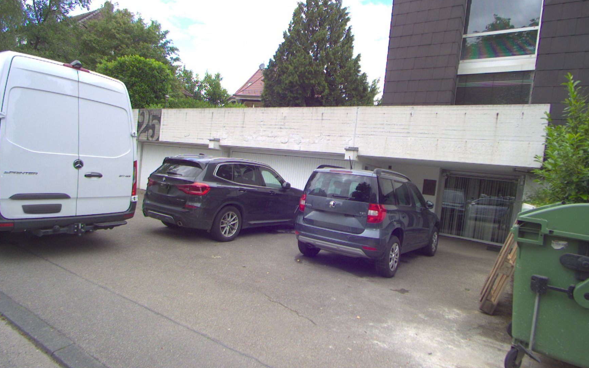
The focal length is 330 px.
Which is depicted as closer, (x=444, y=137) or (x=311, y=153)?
(x=444, y=137)

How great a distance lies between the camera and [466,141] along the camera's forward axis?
781cm

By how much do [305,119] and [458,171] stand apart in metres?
5.08

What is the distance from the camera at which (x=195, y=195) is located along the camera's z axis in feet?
20.2

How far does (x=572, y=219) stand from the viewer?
7.98ft

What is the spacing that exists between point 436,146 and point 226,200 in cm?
526

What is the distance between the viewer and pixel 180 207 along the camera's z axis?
246 inches

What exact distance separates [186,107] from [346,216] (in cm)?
1324

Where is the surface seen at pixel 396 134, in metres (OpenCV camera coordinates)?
(2.69, -1.25, 8.68)

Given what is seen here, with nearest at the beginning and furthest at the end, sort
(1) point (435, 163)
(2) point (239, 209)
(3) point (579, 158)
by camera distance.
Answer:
(3) point (579, 158)
(2) point (239, 209)
(1) point (435, 163)

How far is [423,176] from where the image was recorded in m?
10.4

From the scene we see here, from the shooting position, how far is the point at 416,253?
24.3 feet

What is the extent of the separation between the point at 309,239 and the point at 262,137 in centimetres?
628

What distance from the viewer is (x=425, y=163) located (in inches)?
353

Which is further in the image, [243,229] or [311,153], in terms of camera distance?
[311,153]

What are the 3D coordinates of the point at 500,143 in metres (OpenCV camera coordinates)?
(4.66, -0.89, 7.42)

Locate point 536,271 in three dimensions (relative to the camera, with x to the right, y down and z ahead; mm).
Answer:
(1962, 686, 2627)

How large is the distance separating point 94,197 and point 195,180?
1.65 meters

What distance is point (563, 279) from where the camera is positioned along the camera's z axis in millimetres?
2510

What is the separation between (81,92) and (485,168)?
342 inches

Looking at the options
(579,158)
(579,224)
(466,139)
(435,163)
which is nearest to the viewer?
(579,224)

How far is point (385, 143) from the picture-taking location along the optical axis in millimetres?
8866
